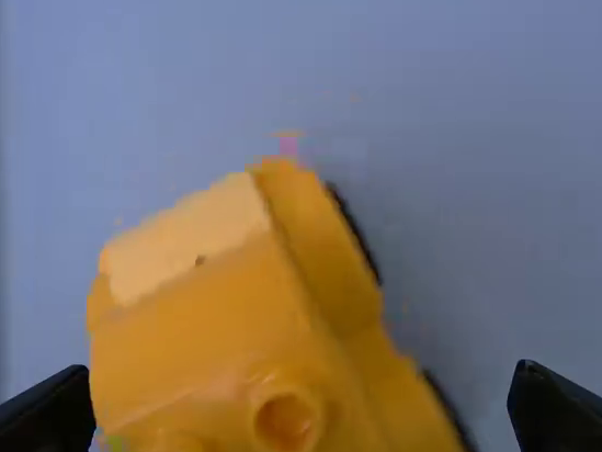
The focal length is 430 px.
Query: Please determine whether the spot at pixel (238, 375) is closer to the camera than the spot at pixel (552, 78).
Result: yes
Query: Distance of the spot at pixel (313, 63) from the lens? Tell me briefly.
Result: Looks like 12.2 centimeters.
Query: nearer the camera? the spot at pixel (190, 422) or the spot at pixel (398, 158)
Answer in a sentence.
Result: The spot at pixel (190, 422) is in front.
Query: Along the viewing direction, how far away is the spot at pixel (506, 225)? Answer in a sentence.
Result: It's about 11.5 centimeters away.
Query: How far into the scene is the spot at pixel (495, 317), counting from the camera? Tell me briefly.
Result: Estimated at 11.3 centimeters.
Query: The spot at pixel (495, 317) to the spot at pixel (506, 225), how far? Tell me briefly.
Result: Roughly 2.5 centimeters.
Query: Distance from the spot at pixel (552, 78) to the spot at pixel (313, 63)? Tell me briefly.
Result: About 6.6 centimeters, straight-line.
